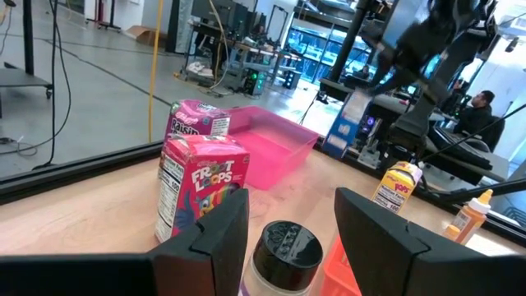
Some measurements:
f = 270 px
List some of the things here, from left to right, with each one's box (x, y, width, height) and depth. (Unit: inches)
cardboard box: [126, 25, 42, 23]; 222.8 in
Froot Loops cereal box: [155, 135, 95, 108]; 9.5 in
cardboard box: [164, 99, 66, 44]; 13.5 in
pink plastic bin: [228, 106, 90, 84]; 26.0 in
jar with black lid: [240, 221, 83, 75]; 6.0 in
black computer tower: [243, 68, 24, 27]; 189.1 in
black computer tower: [283, 71, 18, 19]; 183.9 in
orange plastic basket: [321, 236, 41, 60]; 9.2 in
orange glue bottle: [451, 190, 42, 55]; 15.3 in

